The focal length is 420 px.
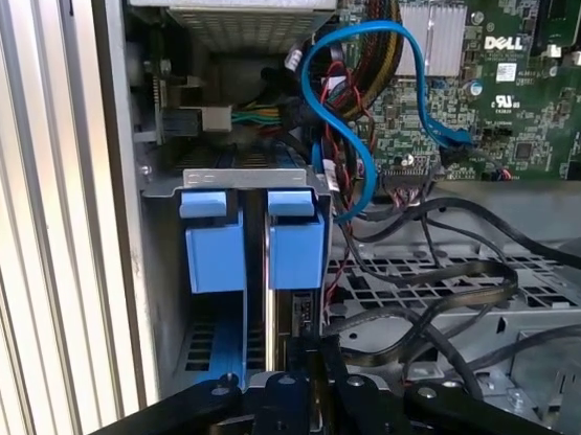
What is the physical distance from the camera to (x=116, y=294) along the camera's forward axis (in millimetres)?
316

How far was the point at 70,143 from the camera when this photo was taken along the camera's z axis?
11.15 inches

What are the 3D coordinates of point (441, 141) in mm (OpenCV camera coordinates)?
(104, -52, 291)

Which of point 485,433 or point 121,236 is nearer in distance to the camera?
point 485,433

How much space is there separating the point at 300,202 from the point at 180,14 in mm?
73

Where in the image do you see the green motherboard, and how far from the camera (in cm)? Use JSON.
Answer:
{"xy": [507, 85], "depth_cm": 28.8}

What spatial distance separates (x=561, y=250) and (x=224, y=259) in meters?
0.251

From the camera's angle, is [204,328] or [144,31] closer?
[144,31]

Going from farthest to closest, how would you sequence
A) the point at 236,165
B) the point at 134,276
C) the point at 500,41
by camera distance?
the point at 500,41 > the point at 236,165 > the point at 134,276

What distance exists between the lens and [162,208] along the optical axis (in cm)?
15.4

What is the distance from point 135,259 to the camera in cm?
13.8

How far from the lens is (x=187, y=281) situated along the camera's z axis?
9.73 inches

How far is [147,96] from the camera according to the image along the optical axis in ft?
0.485

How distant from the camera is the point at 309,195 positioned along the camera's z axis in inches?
6.04

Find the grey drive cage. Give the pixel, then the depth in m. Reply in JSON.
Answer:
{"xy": [245, 179], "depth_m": 0.149}

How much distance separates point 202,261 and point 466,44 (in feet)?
0.762

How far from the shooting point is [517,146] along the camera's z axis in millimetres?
302

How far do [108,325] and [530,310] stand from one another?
300mm

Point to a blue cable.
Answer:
(361, 152)

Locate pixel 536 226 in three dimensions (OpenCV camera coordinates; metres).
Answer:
(0.196, 0.007, 0.335)
